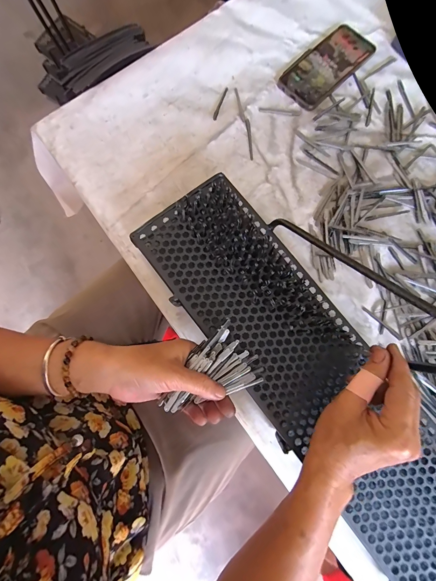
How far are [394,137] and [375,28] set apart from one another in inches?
8.61

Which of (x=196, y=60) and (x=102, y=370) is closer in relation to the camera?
(x=102, y=370)

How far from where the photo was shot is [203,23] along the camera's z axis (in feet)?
1.540

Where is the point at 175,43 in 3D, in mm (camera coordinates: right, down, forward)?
(-71, -413, 464)

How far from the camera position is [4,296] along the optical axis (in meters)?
1.002

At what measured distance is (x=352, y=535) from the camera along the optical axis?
395mm

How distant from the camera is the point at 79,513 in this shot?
220mm

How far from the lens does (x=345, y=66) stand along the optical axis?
460mm

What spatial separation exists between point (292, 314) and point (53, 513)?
10.97 inches

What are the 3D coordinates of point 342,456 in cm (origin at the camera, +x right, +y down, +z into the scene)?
(10.7, 14.3, 23.8)

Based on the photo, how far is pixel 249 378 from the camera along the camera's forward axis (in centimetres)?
30.4

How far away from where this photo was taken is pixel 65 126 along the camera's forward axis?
1.394 feet

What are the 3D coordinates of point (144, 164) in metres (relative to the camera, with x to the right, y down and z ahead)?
(-0.112, -0.194, 0.424)

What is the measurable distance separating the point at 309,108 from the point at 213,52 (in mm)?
186

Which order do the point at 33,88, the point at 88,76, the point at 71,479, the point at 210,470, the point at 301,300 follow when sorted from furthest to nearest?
the point at 33,88, the point at 88,76, the point at 210,470, the point at 301,300, the point at 71,479

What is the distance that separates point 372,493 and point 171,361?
13.35 inches

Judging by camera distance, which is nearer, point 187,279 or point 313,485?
point 313,485

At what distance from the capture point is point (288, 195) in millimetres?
421

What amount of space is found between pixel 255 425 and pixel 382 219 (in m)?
0.350

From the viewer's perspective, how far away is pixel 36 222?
1.040m

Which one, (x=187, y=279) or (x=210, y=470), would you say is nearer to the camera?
(x=187, y=279)

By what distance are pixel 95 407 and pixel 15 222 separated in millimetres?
994

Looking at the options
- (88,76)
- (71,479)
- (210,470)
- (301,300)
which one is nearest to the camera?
(71,479)
